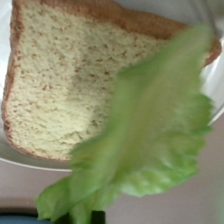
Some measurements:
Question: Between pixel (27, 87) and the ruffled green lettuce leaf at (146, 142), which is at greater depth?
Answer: pixel (27, 87)

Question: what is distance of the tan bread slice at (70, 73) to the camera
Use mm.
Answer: 174 millimeters

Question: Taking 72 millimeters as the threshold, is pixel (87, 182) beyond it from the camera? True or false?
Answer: true

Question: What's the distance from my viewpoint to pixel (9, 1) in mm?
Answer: 153 millimeters

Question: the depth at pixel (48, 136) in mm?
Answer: 223 millimeters

